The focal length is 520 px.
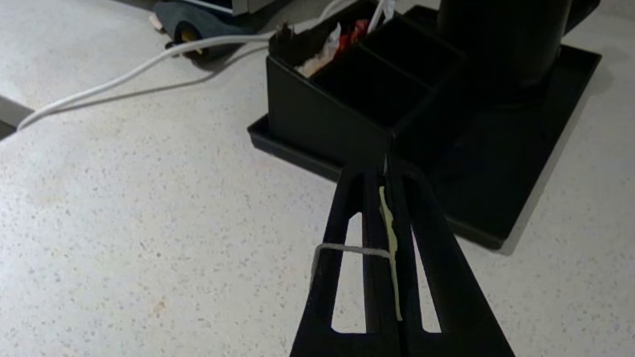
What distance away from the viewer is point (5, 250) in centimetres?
38.2

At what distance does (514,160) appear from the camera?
17.97 inches

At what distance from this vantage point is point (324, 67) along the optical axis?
1.391ft

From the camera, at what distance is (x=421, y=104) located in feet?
1.377

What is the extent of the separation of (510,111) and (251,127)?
25.7 cm

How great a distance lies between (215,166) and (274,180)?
2.16 inches

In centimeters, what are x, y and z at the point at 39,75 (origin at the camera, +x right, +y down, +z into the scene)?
(-29.8, -11.1, 57.6)

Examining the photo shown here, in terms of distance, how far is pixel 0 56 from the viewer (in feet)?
2.001

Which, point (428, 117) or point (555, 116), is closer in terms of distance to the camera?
point (428, 117)

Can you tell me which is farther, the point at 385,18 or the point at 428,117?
the point at 385,18

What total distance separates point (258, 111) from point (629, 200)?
346 mm

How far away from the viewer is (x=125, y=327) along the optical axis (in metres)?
0.333

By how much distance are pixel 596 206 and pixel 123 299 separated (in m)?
0.376

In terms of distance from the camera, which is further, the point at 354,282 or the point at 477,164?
the point at 477,164

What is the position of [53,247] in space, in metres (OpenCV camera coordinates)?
(-0.192, 0.051, 0.385)

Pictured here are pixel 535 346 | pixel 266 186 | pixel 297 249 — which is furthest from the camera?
pixel 266 186

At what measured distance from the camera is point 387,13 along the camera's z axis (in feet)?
1.632

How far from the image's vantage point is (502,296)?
1.164 ft

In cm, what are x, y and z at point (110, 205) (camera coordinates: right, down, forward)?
(-16.3, 2.2, 41.8)

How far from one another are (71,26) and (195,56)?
7.91 inches

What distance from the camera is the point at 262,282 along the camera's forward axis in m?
0.361

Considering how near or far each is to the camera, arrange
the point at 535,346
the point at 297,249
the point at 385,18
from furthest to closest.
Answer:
the point at 385,18
the point at 297,249
the point at 535,346

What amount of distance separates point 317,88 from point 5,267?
0.257m
